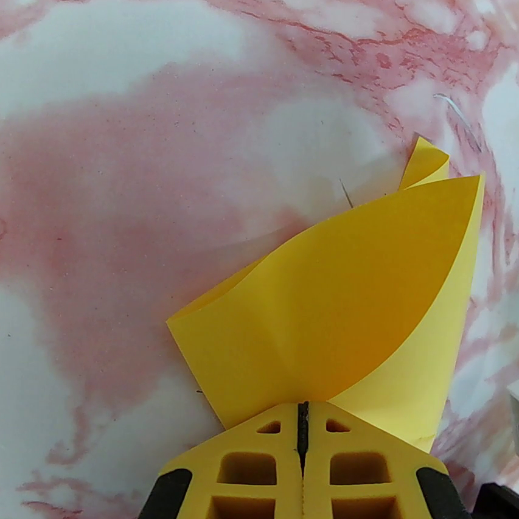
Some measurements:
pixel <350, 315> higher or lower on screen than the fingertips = higher
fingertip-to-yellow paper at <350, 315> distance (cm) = 3.1
